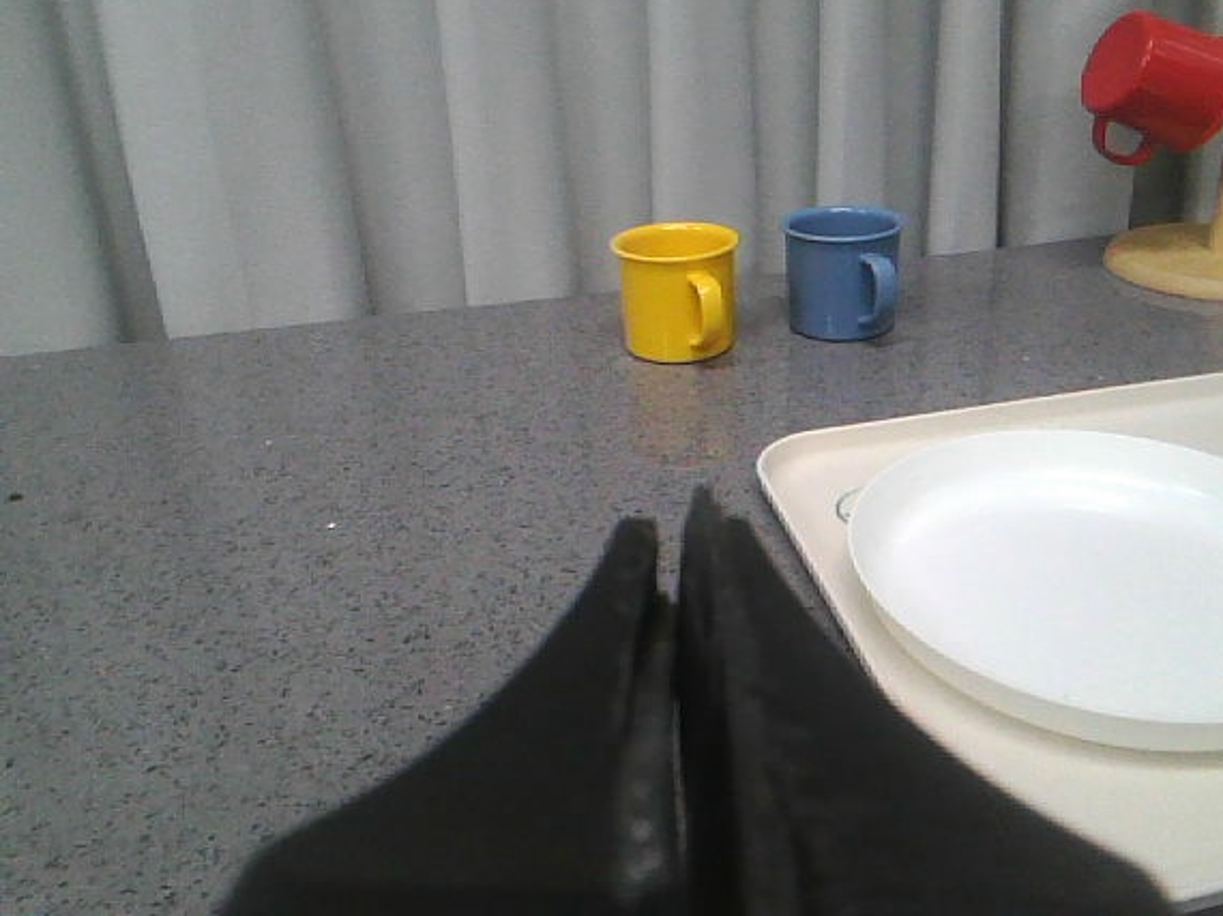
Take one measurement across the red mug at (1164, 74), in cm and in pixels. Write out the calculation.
Real size ≈ 9.0 cm
Opposite edges: (1138, 164), (1179, 24)
Size in pixels = √((1179 - 1138)² + (164 - 24)²) = 146 px
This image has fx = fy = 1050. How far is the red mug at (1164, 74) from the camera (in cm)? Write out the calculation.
Distance = focal length · real size / size in pixels = 1050 · 9.0 / 146 = 64.7 cm
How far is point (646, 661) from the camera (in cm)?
9.0
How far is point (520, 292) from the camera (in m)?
0.755
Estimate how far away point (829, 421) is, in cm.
55.0
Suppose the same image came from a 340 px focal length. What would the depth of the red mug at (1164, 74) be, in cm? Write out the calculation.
Distance = focal length · real size / size in pixels = 340 · 9.0 / 146 = 21.0 cm
